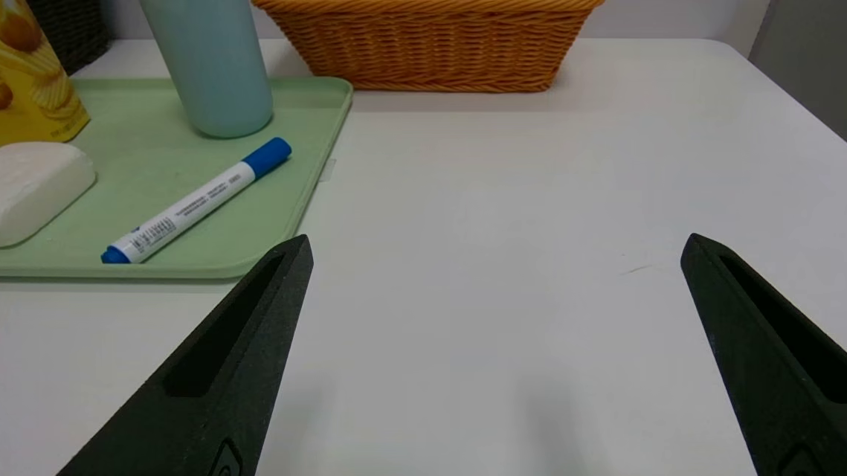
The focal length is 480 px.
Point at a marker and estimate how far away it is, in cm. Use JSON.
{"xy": [197, 201], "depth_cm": 29.1}
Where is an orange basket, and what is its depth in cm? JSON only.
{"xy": [427, 49], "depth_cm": 41.2}
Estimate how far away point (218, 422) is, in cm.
7.1
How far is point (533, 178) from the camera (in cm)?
33.4
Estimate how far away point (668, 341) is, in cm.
22.8
